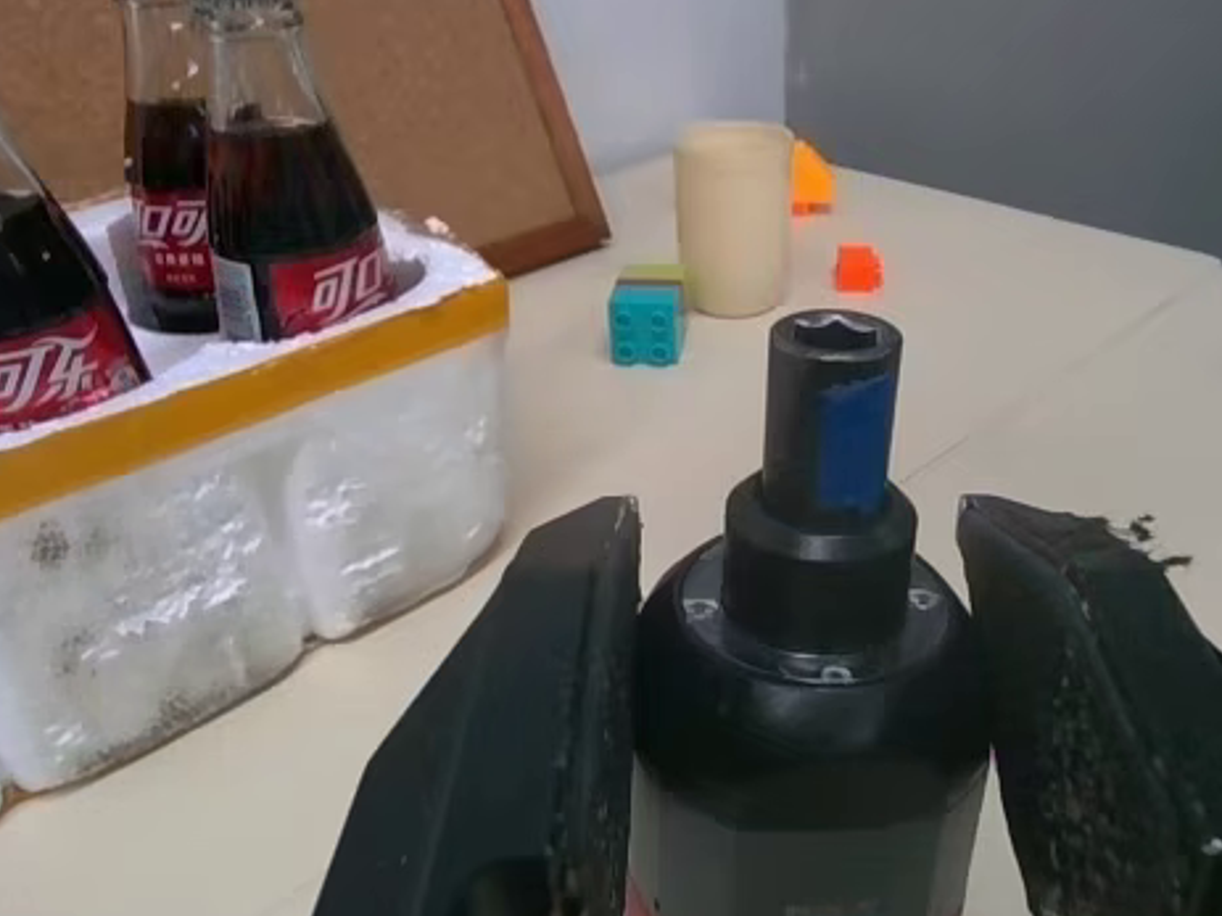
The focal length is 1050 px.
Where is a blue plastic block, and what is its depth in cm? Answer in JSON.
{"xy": [647, 312], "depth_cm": 48.2}
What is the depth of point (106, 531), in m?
0.25
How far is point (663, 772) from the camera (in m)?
0.09
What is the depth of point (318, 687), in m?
0.31
